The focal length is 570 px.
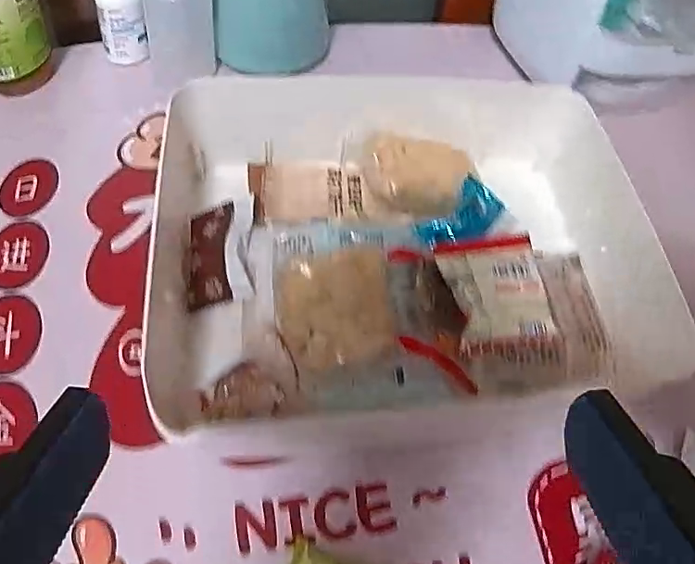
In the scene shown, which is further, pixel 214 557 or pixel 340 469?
pixel 340 469

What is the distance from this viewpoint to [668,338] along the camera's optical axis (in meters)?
0.326

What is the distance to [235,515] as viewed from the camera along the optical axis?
310 mm

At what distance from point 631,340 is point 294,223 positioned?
0.251 metres

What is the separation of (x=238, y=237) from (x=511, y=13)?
1.218ft

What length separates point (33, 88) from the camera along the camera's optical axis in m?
0.475

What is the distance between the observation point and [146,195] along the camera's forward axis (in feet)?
1.395

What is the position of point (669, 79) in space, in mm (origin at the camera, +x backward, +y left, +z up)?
(-501, -338, 204)

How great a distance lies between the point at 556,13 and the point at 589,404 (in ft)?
1.511

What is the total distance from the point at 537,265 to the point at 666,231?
18.8cm

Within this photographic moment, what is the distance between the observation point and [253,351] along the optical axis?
333 millimetres

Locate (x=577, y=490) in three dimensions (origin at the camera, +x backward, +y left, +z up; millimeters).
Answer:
(-337, -150, -138)

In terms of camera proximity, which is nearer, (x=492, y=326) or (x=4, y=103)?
(x=492, y=326)

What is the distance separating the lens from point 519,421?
1.058 feet

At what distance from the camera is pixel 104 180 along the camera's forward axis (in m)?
0.429

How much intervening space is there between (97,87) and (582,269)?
455mm

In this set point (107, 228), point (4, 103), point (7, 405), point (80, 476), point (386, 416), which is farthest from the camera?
point (4, 103)

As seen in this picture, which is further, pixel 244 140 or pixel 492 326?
pixel 244 140

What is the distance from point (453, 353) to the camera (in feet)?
1.088

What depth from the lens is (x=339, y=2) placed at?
59.9 cm

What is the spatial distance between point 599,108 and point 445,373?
362 millimetres

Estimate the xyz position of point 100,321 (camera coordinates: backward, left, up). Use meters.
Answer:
(-0.365, 0.168, -0.029)

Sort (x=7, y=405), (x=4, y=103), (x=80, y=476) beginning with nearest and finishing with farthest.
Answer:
(x=80, y=476) → (x=7, y=405) → (x=4, y=103)
